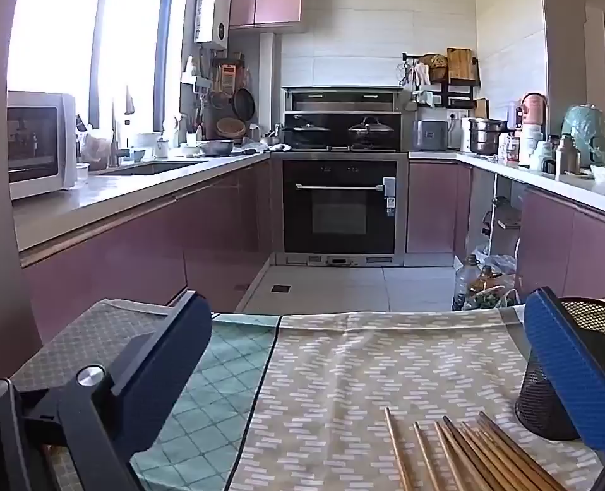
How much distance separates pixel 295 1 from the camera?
7.987ft

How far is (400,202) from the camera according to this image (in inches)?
97.58

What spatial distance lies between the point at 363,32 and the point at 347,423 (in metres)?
3.014

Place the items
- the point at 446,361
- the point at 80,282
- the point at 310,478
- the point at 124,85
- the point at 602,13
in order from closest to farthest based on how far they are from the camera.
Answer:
1. the point at 310,478
2. the point at 446,361
3. the point at 80,282
4. the point at 124,85
5. the point at 602,13

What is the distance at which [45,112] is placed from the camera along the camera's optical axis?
748mm

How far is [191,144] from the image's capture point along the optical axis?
2.277 meters

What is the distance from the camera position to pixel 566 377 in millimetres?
76

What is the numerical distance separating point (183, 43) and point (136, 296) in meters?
1.904

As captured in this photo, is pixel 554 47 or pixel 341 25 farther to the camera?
pixel 341 25

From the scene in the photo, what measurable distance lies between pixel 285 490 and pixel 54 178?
2.933 ft

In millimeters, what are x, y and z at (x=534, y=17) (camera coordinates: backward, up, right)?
(-1544, 1205, 1225)

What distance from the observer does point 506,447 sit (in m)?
0.243

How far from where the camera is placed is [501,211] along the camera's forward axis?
170.0 centimetres

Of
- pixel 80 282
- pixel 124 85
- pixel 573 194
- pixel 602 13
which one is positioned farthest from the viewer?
pixel 602 13

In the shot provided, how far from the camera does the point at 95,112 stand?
1.630 meters

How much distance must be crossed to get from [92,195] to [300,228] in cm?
183.9

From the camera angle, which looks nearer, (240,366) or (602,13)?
(240,366)

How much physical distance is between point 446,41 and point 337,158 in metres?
1.373

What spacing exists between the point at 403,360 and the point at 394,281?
205.1 cm

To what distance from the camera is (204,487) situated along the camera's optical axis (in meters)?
0.231

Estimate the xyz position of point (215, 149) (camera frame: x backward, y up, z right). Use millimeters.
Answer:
(-2111, 525, -499)

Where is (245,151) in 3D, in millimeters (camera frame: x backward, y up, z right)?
(-2280, 552, -352)

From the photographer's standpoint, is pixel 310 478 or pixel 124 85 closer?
pixel 310 478
